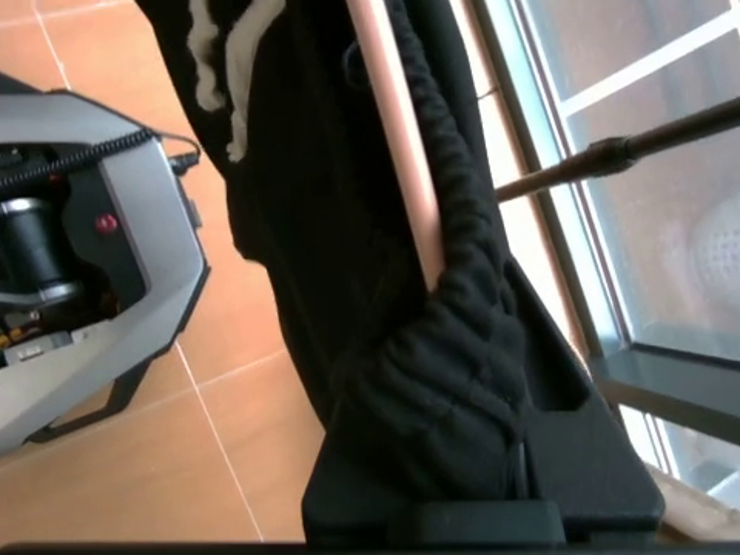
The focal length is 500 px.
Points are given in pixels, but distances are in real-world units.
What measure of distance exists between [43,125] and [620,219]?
117.9 centimetres

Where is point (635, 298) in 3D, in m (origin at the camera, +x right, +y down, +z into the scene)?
(0.669, 0.052, 1.206)

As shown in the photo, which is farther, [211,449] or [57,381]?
[211,449]

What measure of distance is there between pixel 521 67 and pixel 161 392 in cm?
107.9

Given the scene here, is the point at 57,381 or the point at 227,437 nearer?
the point at 57,381

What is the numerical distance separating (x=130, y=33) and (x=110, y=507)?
91.4 cm

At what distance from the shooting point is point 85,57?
3.232 feet

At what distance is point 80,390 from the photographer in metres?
0.74

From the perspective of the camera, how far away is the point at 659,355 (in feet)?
3.71

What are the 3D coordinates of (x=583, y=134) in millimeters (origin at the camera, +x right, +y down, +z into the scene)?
(534, -359, 1211)

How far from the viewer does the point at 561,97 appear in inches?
46.99

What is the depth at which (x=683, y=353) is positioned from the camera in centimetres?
107.5

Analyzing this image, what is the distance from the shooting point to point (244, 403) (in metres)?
1.02

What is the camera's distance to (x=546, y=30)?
117.5cm

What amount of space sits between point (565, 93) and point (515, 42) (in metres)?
0.17

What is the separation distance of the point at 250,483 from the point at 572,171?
0.91m

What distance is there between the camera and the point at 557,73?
3.893 feet

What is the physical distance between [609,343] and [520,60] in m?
0.75

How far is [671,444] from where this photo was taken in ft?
4.02

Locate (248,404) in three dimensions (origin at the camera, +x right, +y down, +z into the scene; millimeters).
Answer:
(-244, 256, 1026)

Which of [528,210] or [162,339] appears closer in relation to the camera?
[162,339]
